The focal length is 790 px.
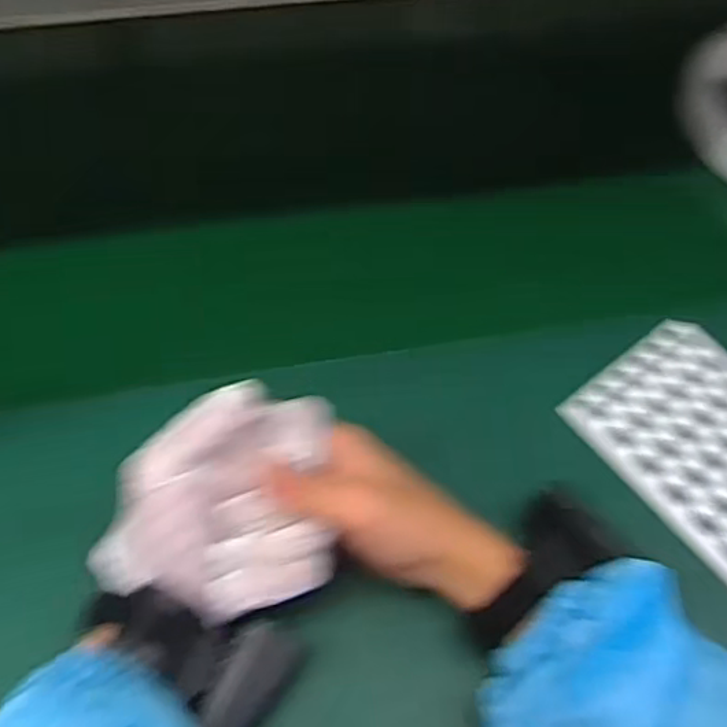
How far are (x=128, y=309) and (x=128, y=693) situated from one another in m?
0.361

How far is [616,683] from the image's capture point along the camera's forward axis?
0.353 meters

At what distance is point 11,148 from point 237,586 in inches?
15.53

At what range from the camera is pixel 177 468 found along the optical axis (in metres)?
0.388

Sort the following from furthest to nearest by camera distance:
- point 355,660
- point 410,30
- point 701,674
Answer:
1. point 410,30
2. point 355,660
3. point 701,674

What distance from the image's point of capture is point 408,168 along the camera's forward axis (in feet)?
3.072

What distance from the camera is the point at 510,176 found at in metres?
0.882

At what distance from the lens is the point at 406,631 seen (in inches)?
17.35

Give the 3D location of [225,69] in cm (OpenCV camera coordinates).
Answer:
(-16.5, -35.5, 93.6)

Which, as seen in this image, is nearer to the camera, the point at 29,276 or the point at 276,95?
the point at 29,276

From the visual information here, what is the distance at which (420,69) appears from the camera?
0.892 metres

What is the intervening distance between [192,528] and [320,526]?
0.196 feet

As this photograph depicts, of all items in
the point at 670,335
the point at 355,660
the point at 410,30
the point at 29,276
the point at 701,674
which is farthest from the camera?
the point at 410,30

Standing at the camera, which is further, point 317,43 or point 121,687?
point 317,43

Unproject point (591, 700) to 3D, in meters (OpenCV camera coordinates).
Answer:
(0.100, 0.144, 0.353)

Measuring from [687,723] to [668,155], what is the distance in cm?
56.5

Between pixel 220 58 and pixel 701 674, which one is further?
pixel 220 58

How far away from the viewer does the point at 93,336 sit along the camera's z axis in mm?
658

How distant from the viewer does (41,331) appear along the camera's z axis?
0.634 m

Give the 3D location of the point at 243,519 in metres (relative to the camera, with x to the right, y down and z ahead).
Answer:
(-0.055, 0.071, 0.391)

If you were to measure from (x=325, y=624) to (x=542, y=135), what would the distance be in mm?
602

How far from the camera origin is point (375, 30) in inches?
35.25
